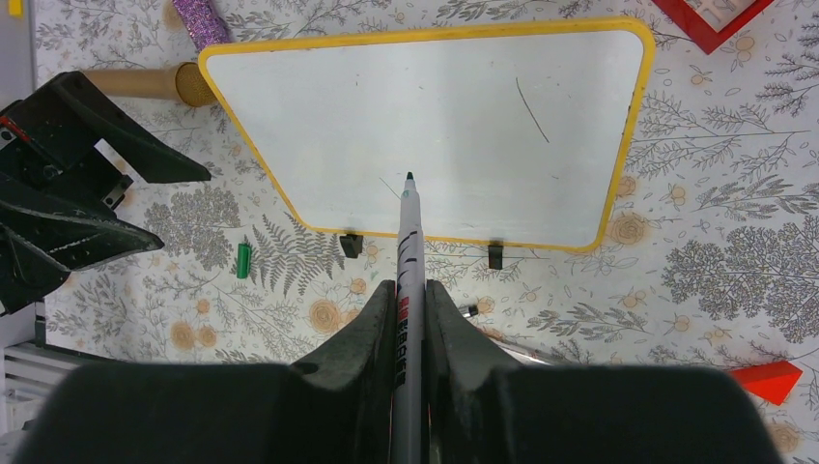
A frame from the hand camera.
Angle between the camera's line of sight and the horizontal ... 72°
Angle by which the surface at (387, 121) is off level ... 50°
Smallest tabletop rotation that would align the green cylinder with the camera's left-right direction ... 86°
